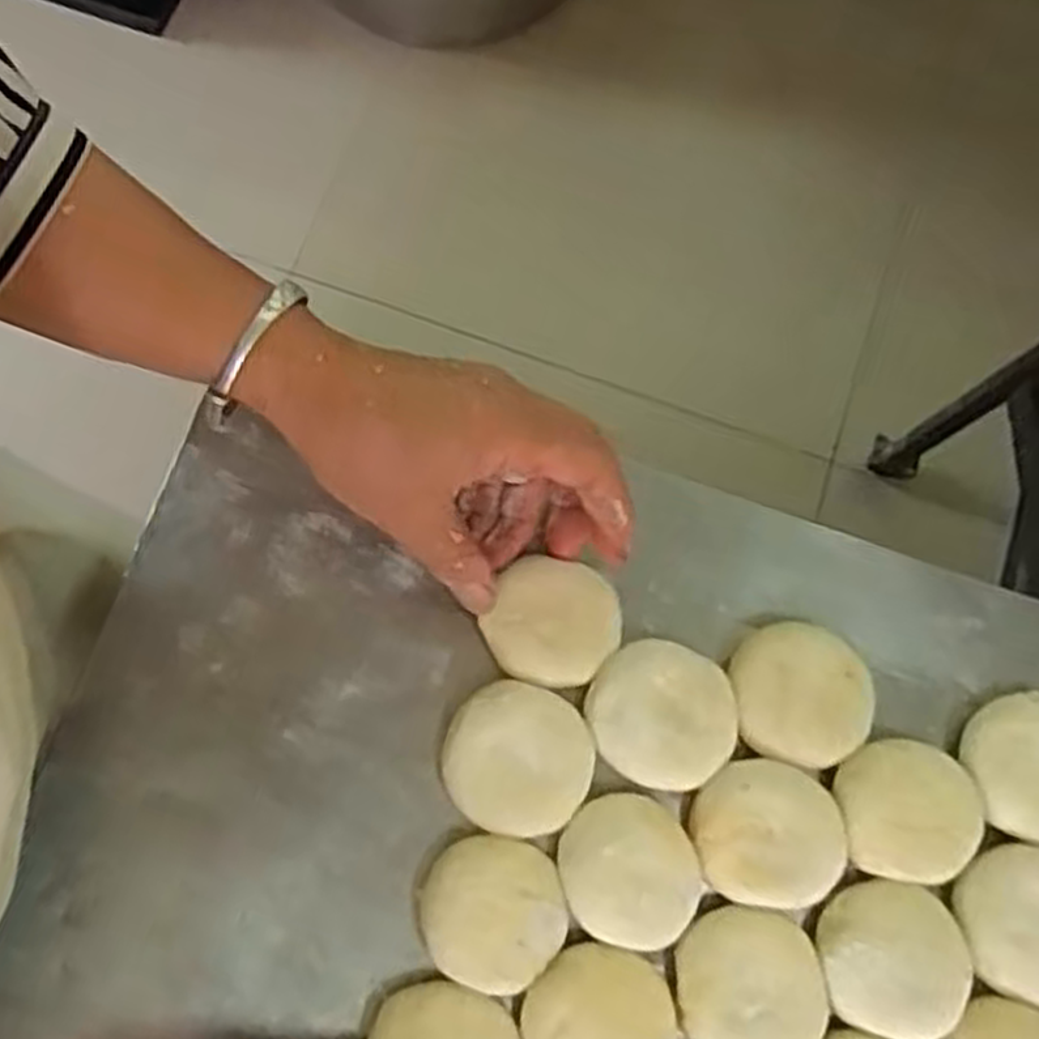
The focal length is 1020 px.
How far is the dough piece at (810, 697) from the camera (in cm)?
43.3
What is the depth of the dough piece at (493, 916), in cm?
40.6
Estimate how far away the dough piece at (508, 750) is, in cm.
42.0
